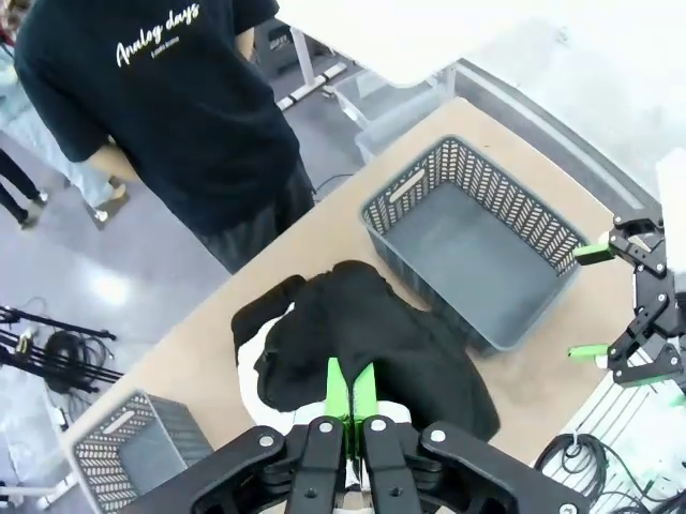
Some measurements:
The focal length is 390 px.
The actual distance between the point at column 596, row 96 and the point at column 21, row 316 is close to 2.57 m.
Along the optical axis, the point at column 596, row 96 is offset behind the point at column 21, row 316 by 0.28 m.
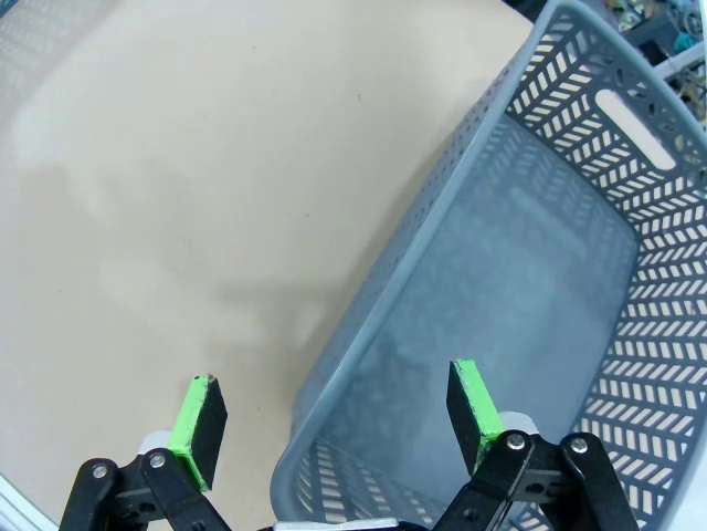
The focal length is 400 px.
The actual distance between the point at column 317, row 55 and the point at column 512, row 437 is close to 0.28 m.
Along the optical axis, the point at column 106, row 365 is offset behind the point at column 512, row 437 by 0.12 m.
